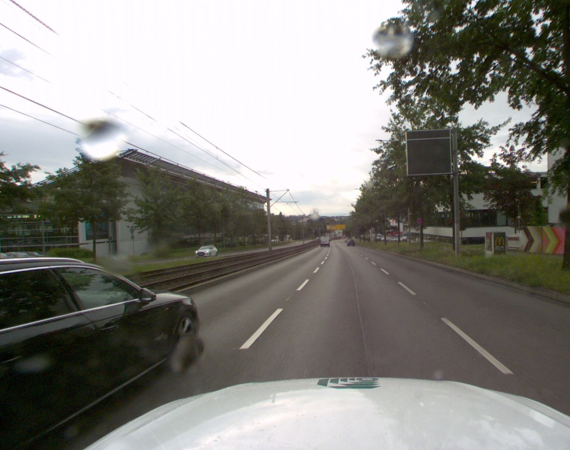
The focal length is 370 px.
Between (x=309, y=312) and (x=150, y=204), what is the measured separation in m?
46.4

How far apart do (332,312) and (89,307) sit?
5.05m

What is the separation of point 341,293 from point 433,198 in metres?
24.1

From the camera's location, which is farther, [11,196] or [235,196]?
[235,196]

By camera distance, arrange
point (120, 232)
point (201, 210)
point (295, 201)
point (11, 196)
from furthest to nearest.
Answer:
point (120, 232) > point (201, 210) > point (295, 201) > point (11, 196)

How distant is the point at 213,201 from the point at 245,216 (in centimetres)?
1169

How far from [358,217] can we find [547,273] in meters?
56.5

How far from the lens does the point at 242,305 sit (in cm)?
879

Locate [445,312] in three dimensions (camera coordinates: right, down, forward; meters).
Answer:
(3.26, 1.75, 7.09)

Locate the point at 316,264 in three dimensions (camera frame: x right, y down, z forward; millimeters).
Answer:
(2030, 2358, 22504)

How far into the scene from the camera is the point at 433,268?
17572mm

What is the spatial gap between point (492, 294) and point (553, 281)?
1593 millimetres

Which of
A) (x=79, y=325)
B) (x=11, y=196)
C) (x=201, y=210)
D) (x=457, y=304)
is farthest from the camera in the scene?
(x=201, y=210)

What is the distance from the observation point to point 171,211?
2054 inches

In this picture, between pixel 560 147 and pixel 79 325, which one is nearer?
pixel 79 325

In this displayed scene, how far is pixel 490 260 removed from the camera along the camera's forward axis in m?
14.6

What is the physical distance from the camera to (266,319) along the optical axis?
23.4 ft

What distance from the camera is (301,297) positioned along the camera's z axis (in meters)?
9.60

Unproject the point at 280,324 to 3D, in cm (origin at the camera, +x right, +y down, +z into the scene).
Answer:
(-4, 177, 674)

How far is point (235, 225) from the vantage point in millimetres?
80882

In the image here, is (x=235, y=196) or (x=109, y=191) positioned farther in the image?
(x=235, y=196)

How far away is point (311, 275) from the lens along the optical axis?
51.2 ft

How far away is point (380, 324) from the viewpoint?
632 centimetres
